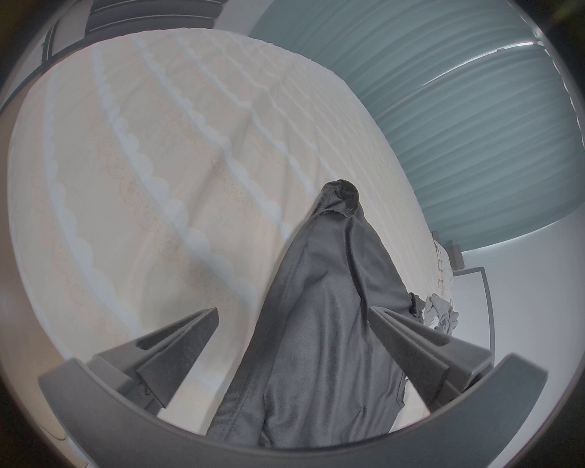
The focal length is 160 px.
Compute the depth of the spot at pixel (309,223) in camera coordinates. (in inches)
6.7

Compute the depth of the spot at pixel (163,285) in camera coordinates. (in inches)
3.5

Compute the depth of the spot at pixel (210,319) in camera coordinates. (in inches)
3.3

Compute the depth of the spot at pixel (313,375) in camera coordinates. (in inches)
5.1

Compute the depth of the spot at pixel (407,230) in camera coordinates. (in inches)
19.8

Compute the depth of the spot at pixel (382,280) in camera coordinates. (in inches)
10.3

